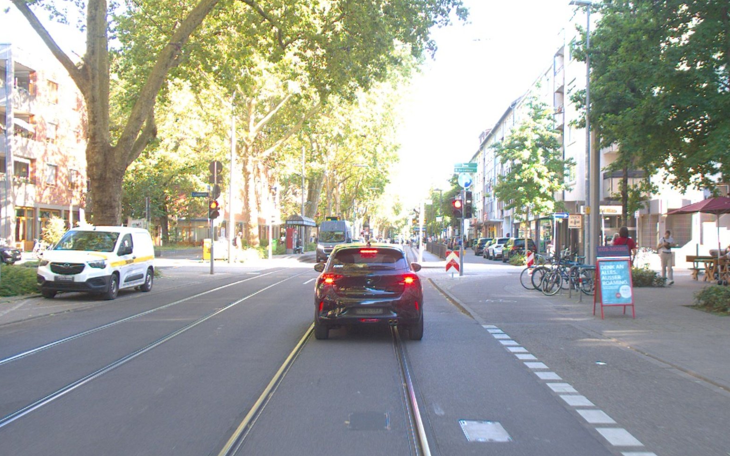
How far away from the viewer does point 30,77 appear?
183ft

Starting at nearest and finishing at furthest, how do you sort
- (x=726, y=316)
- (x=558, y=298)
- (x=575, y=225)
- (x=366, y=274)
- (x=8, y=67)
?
(x=366, y=274) < (x=726, y=316) < (x=558, y=298) < (x=575, y=225) < (x=8, y=67)

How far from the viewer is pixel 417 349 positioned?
10629mm

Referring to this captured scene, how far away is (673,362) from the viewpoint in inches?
383

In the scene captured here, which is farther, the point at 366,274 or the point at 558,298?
the point at 558,298

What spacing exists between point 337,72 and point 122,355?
60.5 feet

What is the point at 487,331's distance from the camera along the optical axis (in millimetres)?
12681

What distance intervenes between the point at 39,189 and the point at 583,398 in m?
55.1

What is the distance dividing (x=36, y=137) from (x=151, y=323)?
46954 millimetres

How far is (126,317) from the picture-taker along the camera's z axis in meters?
14.9

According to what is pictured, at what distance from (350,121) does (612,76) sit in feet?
125

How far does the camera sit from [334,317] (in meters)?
11.0

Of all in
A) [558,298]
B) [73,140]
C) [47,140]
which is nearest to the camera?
[558,298]

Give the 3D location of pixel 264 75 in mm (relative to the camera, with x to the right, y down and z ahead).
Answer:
(-5522, -7975, 42060)

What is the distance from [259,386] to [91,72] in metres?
19.6

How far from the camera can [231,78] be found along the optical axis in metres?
31.6

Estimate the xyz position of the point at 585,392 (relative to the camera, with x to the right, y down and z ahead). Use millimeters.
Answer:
(2297, 1636, 7790)

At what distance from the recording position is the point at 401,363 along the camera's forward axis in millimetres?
9470

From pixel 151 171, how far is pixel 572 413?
198 ft

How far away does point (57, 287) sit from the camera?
62.2ft

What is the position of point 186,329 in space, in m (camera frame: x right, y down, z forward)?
(-3.03, 1.65, 13.02)

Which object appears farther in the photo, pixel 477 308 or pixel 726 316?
pixel 477 308

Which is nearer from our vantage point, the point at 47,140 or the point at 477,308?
the point at 477,308
